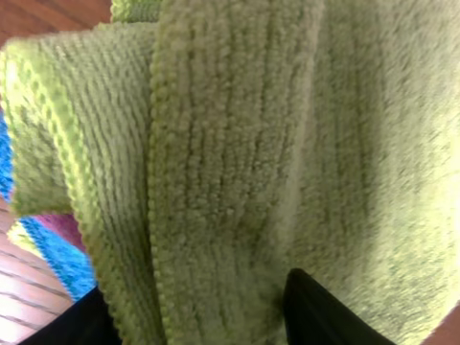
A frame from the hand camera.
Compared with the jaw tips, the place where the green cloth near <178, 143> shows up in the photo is higher.
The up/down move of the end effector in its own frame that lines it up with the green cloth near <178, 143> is 47 millimeters up.
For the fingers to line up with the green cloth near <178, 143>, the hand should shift 5 millimeters left.
